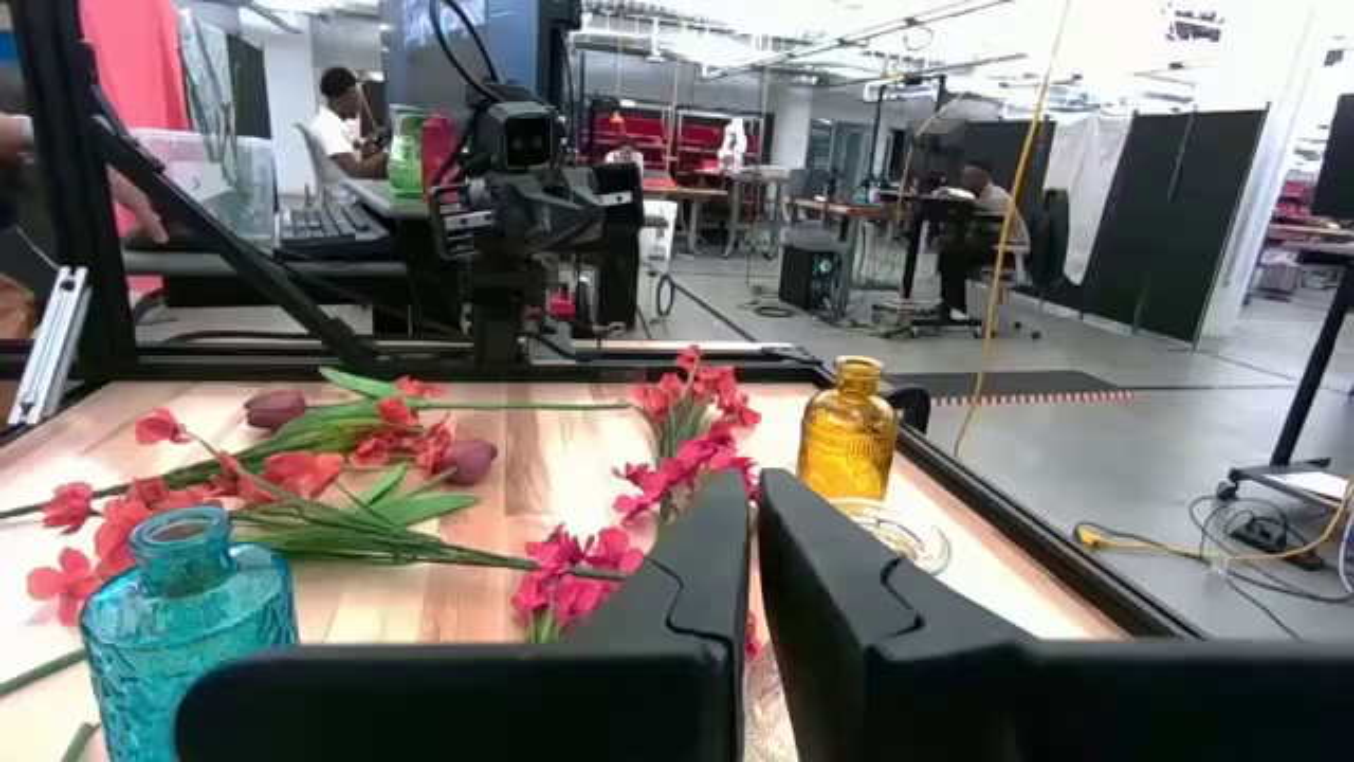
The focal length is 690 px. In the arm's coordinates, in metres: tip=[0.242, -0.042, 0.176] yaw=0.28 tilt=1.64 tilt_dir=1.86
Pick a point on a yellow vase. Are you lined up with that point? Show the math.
Yellow vase: pixel (849, 437)
Going straight down, the gripper lands: below the image
Offset right in the image ~ 0.100 m
Offset up in the image ~ 0.317 m
Image right, in the arm's axes = (cos(yaw), sin(yaw)) = (cos(0.28), sin(0.28)) = (0.961, 0.276)
Image up, in the arm's axes = (-sin(yaw), cos(yaw)) = (-0.276, 0.961)
Move = offset right * image right + offset up * image up = 0.100 * (0.961, 0.276) + 0.317 * (-0.276, 0.961) = (0.009, 0.332) m
Goal = tip + move = (0.242, -0.042) + (0.009, 0.332) = (0.251, 0.290) m
Distance to move = sqrt(0.009**2 + 0.332**2) = 0.332 m
Lined up (within 0.02 m)? 0.332 >= 0.02, so no
